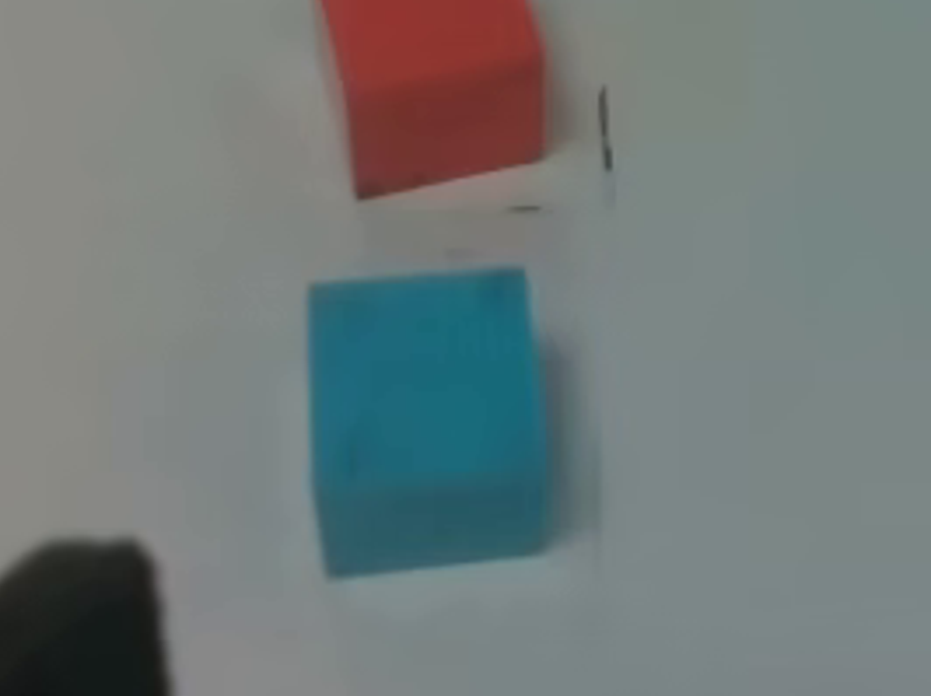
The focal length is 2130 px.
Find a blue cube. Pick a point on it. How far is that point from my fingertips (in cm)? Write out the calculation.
Where the fingertips would meet: at (800, 614), depth: about 12.0 cm
Blue cube: at (435, 449), depth: about 37.1 cm
Ahead = object depth - fingertip depth = 37.1 - 12.0 = 25.1 cm
Right of the fingertips: about -5.8 cm
Down from the fingertips: about 3.4 cm
Total distance = sqrt(ahead^2 + right^2 + down^2) = sqrt(25.1^2 + (-5.8)^2 + 3.4^2) = 26.0 cm
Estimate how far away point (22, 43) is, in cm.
45.6
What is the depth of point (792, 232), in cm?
44.7
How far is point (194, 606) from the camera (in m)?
0.39
